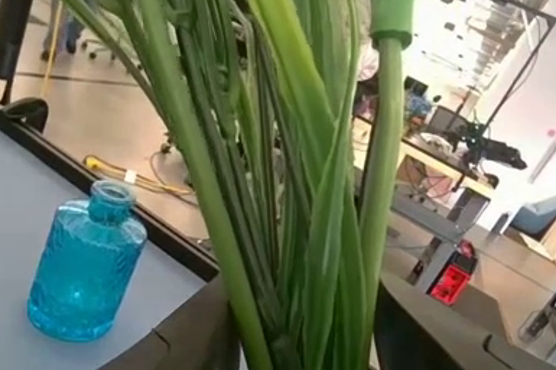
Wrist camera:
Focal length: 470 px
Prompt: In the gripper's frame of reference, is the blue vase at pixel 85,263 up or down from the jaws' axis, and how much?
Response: Down 0.08 meters

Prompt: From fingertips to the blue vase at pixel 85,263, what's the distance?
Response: About 0.24 meters

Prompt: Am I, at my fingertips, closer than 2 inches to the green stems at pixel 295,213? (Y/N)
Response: Y

